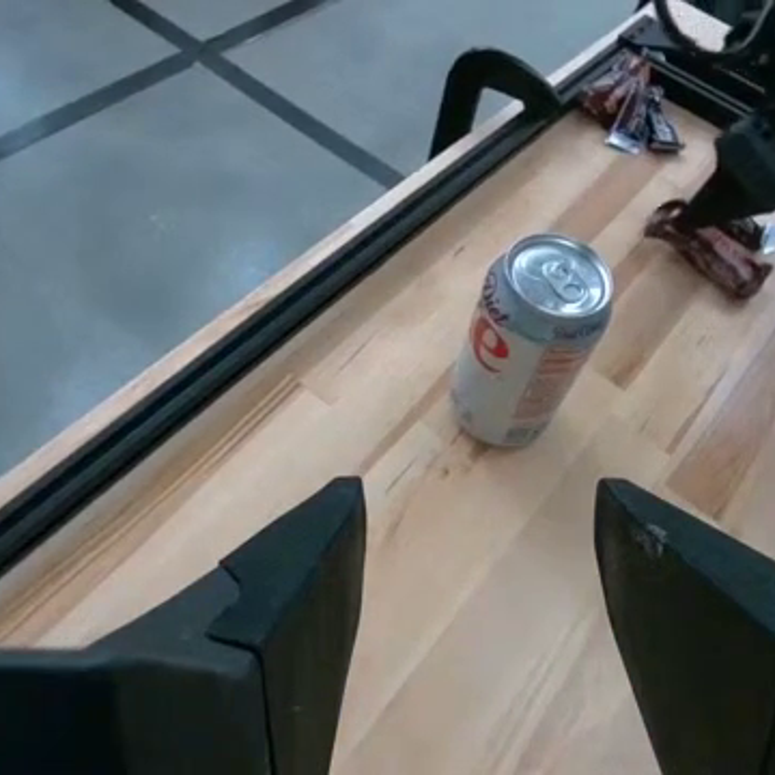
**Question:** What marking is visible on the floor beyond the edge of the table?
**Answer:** The grey floor is marked with dark lines that cross one another.

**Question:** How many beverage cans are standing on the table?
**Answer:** One can.

**Question:** Give your best guess for how wide the can seen at 532,341 is. Give it in metres. Reply in plain English.
**Answer:** Close to 0.061 m.

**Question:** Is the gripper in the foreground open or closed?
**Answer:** It is open.

